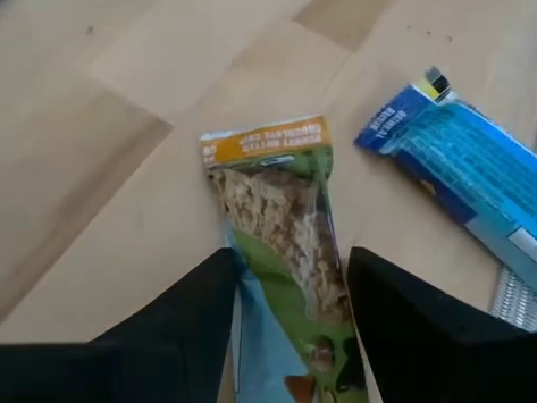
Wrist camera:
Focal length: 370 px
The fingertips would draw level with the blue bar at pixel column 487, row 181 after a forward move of 1.4 centimeters.
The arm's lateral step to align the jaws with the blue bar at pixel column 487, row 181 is 6.2 centimeters right.
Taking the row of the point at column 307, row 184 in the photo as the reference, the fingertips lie below it.
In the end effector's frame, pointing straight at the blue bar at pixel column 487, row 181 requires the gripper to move up.
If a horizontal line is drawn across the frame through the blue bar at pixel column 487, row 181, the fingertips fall below it.
